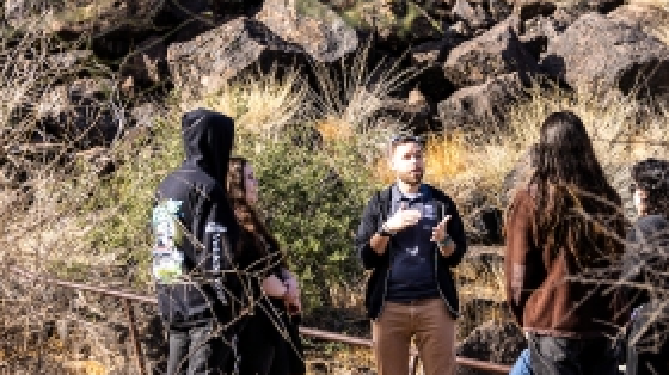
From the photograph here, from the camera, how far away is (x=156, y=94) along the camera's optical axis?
22894 millimetres

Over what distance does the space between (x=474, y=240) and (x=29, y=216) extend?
338 inches

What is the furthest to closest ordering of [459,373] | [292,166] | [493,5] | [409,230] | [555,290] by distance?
1. [493,5]
2. [292,166]
3. [459,373]
4. [409,230]
5. [555,290]

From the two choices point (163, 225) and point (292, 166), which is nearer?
point (163, 225)

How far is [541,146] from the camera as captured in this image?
7625 millimetres

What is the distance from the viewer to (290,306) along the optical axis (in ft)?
29.8

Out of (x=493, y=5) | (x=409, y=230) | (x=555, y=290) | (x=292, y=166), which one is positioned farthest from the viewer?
(x=493, y=5)

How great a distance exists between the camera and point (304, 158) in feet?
49.6

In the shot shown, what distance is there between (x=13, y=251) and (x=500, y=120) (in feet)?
44.4

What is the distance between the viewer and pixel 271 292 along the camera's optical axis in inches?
343

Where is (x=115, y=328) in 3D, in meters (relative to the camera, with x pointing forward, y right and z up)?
(13.69, -1.57, -1.01)

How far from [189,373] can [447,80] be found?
14447mm

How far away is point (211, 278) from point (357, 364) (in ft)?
20.3

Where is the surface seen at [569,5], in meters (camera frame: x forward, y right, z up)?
(24.79, 3.11, 2.40)

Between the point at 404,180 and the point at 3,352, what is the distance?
8.10 ft

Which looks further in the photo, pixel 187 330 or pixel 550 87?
pixel 550 87

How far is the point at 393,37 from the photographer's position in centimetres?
2298

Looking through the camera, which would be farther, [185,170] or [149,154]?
[149,154]

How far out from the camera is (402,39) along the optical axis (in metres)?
23.0

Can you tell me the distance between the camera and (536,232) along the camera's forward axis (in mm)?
7629

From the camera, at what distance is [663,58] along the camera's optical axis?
21.0 meters

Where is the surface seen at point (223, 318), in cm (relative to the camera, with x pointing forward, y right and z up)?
(817, -48, -56)

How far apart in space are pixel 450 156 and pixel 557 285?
461 inches
